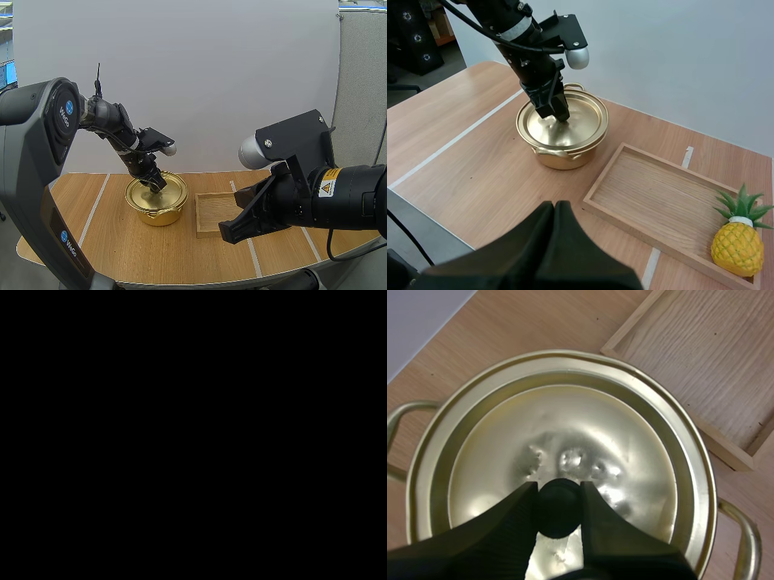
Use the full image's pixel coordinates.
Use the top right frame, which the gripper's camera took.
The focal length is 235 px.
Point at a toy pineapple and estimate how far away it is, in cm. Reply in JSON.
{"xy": [736, 240], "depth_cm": 30.1}
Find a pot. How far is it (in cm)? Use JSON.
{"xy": [562, 134], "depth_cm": 41.6}
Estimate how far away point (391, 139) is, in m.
0.491
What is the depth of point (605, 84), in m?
0.591
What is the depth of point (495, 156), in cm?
47.0
